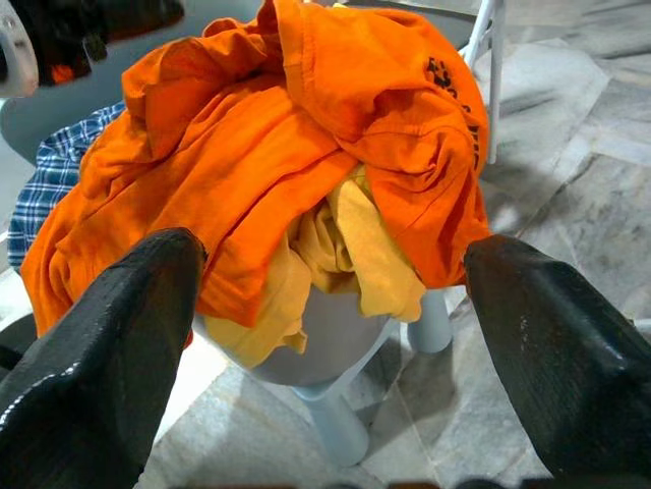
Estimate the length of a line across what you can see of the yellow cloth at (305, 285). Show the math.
Actual size: about 12.4 cm
Opposite edges: (211, 334), (392, 240)
Size in the image = sqrt((392 - 211)^2 + (334 - 240)^2) = 204 px
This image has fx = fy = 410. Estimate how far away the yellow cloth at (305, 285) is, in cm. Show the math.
Distance from the camera = focal length * actual size / size in the image = 410 * 12.4 / 204 = 24.9 cm
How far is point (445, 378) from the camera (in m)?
0.776
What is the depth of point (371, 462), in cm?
71.1
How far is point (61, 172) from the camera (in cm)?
36.0
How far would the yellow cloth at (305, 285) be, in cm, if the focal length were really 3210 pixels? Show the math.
Distance from the camera = focal length * actual size / size in the image = 3210 * 12.4 / 204 = 195.1 cm
